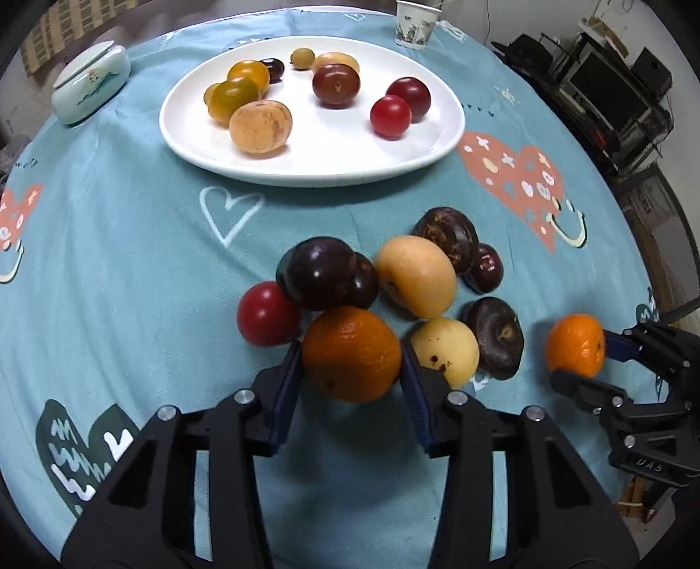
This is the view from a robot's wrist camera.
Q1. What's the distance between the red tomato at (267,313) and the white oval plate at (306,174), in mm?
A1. ~70 mm.

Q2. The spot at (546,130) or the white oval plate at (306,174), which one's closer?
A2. The white oval plate at (306,174).

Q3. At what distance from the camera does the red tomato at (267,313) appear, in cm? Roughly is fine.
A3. ~11 cm.

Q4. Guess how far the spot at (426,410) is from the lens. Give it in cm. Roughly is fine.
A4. ~7 cm.

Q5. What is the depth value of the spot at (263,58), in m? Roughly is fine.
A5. ~0.21 m.

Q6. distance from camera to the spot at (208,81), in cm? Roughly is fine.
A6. ~18 cm.

